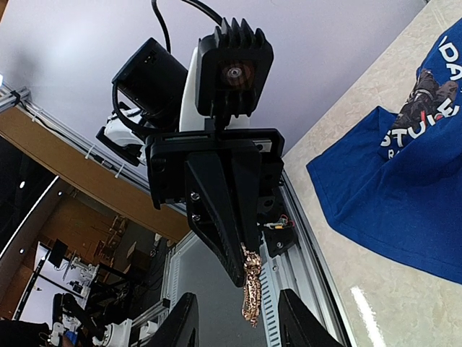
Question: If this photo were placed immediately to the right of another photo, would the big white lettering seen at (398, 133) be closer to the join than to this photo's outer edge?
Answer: No

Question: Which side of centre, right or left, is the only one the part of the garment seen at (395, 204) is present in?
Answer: Right

